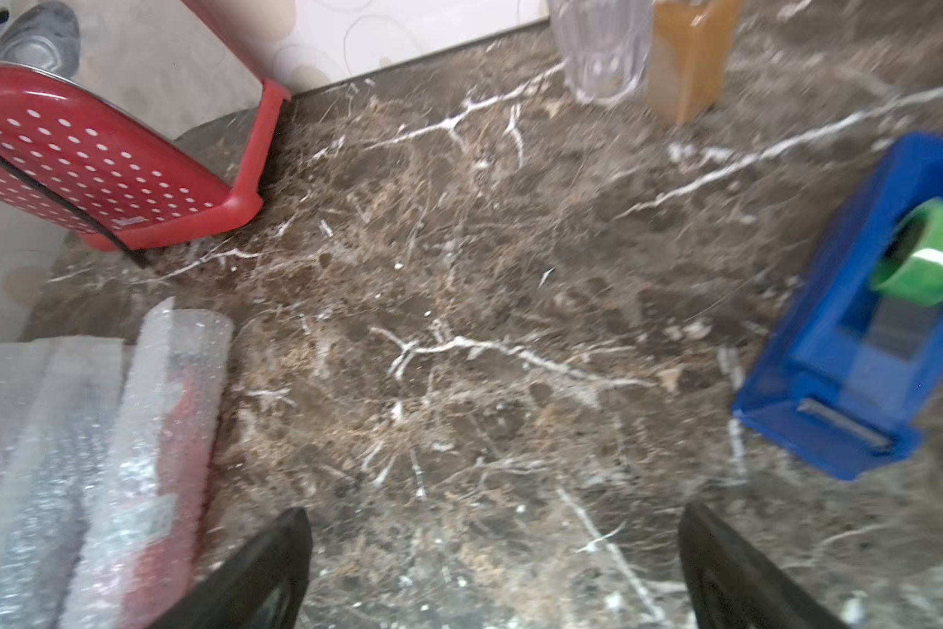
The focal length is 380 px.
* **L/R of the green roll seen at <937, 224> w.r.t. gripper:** right
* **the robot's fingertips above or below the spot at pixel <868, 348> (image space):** below
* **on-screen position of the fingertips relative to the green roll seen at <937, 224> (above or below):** below
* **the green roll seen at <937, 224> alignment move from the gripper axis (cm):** right: 19.1, then up: 4.7
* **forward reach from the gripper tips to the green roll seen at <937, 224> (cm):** 10.0
